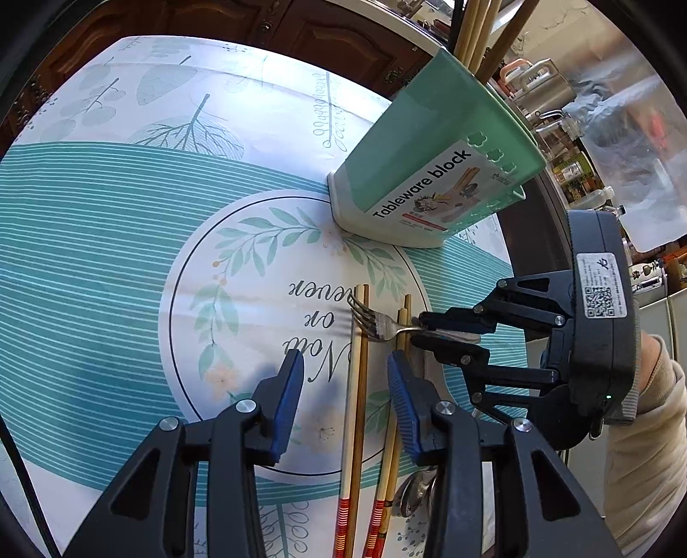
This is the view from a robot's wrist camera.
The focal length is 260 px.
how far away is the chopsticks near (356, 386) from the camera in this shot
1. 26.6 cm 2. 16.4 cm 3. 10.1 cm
2
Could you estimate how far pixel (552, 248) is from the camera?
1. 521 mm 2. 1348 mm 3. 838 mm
1
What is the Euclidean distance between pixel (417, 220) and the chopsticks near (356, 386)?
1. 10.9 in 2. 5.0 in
2
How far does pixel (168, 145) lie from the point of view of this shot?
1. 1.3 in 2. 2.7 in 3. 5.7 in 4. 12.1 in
3
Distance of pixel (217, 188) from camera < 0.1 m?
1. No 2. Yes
1
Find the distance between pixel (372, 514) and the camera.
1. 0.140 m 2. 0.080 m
1
